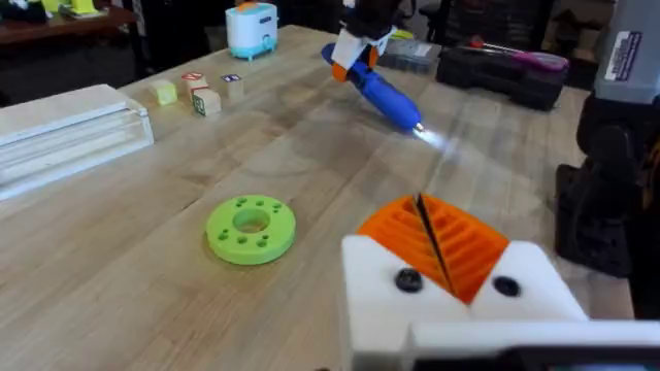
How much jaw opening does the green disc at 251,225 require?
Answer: about 8.5 centimeters
